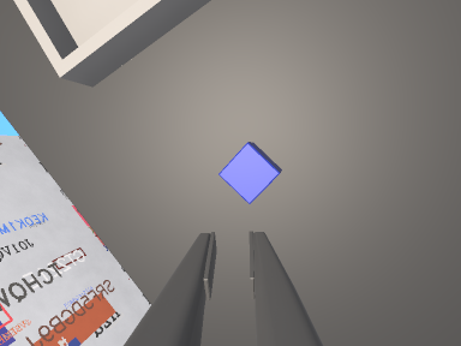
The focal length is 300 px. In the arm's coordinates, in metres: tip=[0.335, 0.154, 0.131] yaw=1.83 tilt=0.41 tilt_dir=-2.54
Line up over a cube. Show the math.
Cube: pixel (250, 172)
Going straight down, the gripper lands at: (250, 213)
Error right in the picture: about 0.005 m
Error up in the picture: about 0.032 m
Picture right, in the arm's axes = (cos(yaw), sin(yaw)) = (cos(1.83), sin(1.83)) = (-0.256, 0.967)
Picture up, in the arm's axes = (-sin(yaw), cos(yaw)) = (-0.967, -0.256)
Move = error right * picture right + error up * picture up = 0.005 * (-0.256, 0.967) + 0.032 * (-0.967, -0.256) = (-0.032, -0.003) m
New position = tip + move = (0.335, 0.154) + (-0.032, -0.003) = (0.303, 0.151) m
Length of the move = sqrt((-0.032)^2 + (-0.003)^2) = 0.032 m
Lined up before the move (within 0.02 m)? 0.032 >= 0.02, so no
